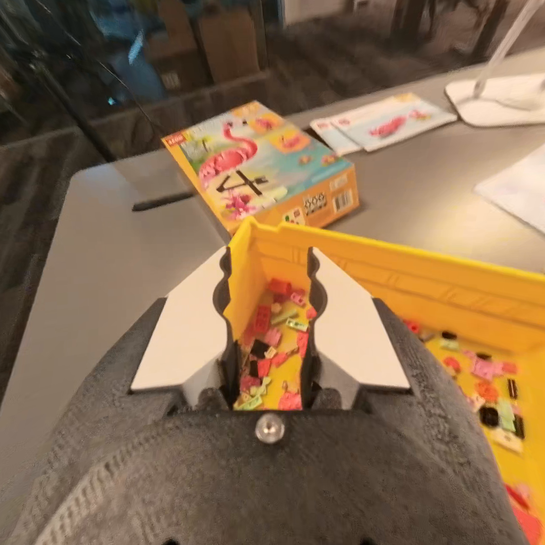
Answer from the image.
The extra depth of the point at (303, 3) over the point at (23, 230) is 1.30 metres.
The camera depth at the point at (78, 143) is 2.08 metres.
From the viewpoint of this photo, the point at (453, 404) is 0.06 metres away.
